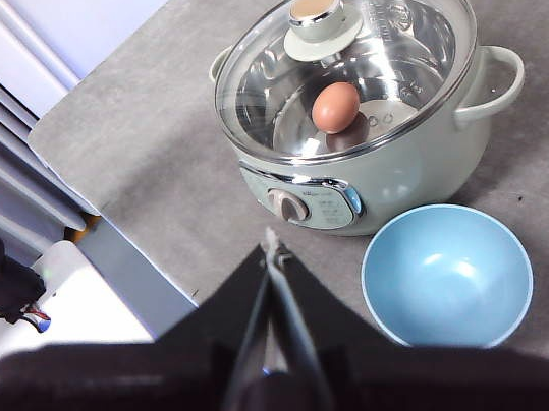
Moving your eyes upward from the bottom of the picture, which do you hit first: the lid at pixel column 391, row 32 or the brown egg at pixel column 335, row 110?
the brown egg

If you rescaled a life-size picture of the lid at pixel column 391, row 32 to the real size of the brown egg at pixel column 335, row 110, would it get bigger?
no

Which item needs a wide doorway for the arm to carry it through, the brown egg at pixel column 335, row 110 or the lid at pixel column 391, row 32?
the lid

